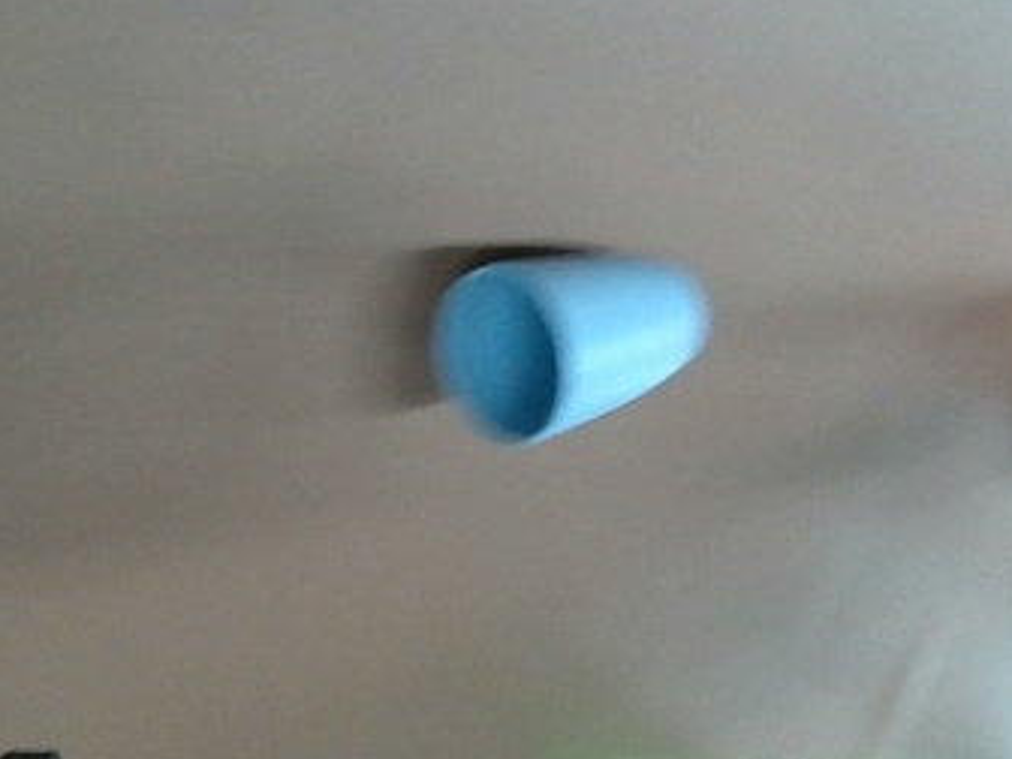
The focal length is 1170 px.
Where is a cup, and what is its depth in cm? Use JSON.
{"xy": [597, 320], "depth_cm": 48.5}
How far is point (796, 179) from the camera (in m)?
0.63
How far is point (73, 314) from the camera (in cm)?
41.4
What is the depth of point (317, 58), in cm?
42.8
